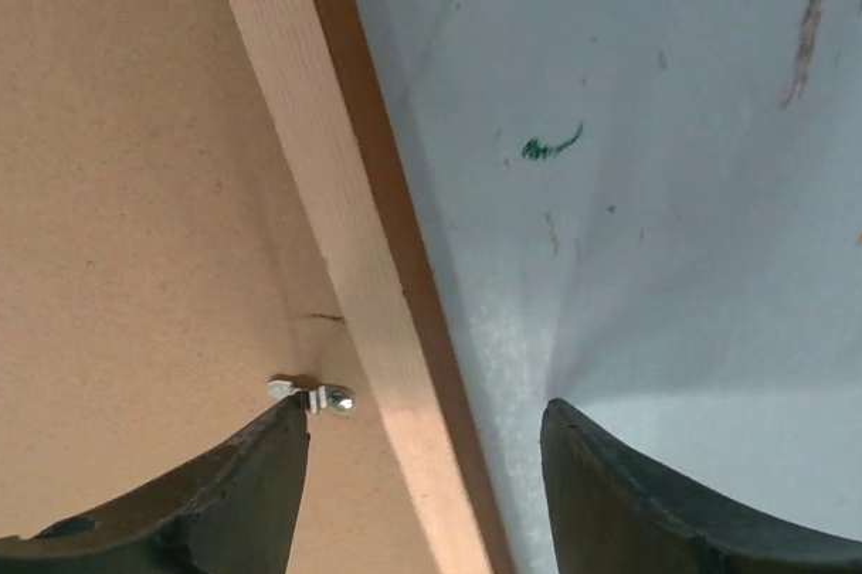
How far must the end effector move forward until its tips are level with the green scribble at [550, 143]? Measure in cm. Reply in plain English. 2.5 cm or so.
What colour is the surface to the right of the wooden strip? Pale bluish grey
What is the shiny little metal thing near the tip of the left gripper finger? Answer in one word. Screw
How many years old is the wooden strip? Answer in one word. Unknown
